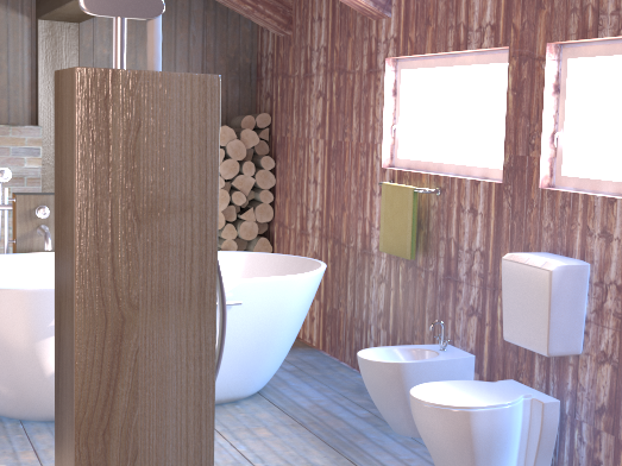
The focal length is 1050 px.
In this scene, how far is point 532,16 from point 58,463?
290 cm

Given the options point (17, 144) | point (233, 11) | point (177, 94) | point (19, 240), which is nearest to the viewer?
point (177, 94)

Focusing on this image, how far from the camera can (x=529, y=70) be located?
4.29m

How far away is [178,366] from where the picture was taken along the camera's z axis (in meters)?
1.98

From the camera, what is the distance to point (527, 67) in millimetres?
4312

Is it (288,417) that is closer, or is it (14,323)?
(14,323)

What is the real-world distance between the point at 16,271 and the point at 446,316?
2.26 meters

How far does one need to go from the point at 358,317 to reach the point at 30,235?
1826 mm

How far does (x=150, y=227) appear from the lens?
1.93 m

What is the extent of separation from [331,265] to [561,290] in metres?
2.63

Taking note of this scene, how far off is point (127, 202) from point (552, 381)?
8.76 feet

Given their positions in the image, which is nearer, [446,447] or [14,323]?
[446,447]

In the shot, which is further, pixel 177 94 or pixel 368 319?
pixel 368 319

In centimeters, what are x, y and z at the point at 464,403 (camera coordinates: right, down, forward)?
(56, 62, 381)

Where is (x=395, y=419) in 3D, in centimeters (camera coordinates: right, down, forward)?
(38, 83, 468)

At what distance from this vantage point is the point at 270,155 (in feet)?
24.3

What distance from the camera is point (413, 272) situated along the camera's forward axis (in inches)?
210

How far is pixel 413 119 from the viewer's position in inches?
225

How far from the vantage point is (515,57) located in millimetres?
4399

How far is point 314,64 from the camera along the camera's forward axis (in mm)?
6594

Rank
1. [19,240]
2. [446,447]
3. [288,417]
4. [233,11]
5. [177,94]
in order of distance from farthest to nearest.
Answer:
[233,11]
[19,240]
[288,417]
[446,447]
[177,94]

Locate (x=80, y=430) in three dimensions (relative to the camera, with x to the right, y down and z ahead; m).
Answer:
(-0.41, 0.35, 1.93)

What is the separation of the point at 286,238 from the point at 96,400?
5.21 metres
